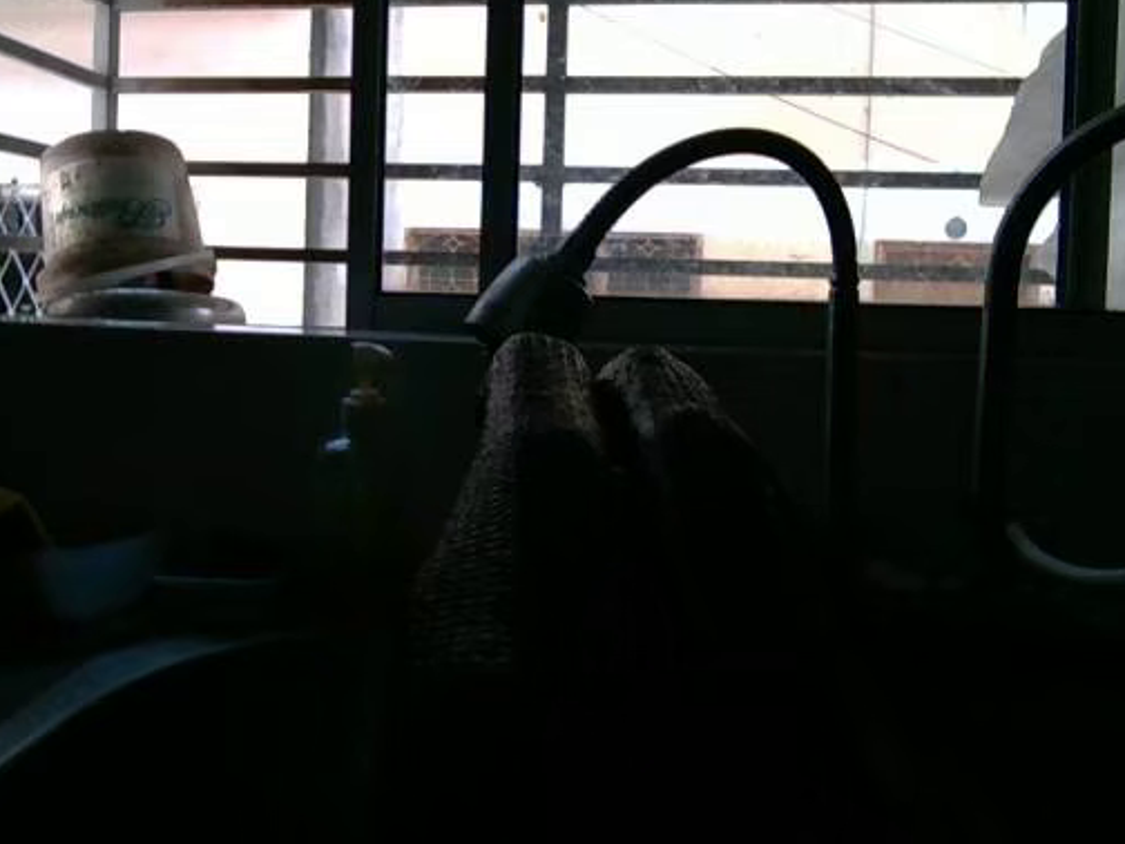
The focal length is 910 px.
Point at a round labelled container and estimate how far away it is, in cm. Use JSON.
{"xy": [117, 197], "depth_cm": 90.3}
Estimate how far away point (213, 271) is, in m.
0.966
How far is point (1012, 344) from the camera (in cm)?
47.8
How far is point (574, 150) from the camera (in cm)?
82.2
